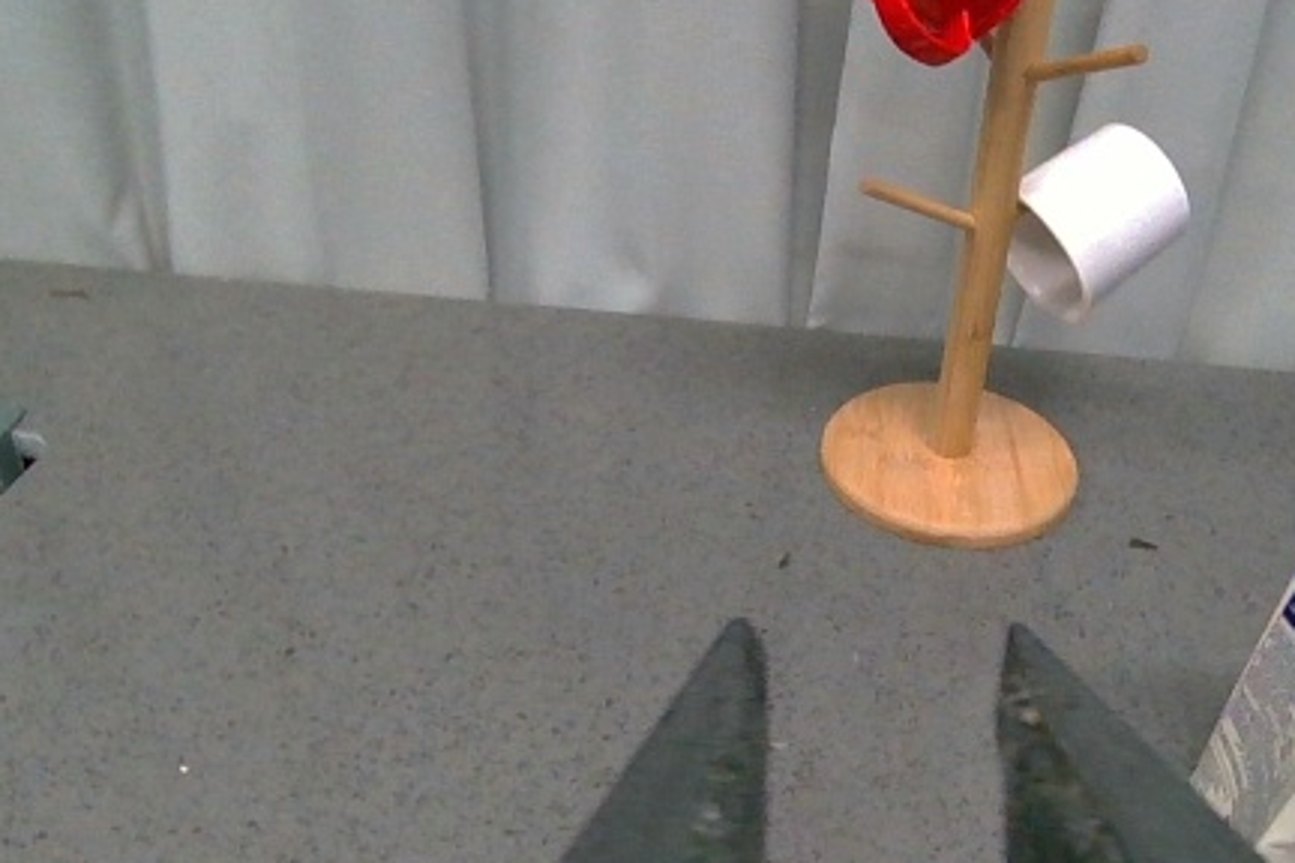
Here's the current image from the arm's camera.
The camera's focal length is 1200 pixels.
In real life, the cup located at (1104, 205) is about 9.1 centimeters long.
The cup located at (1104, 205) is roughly 6.4 centimeters across.
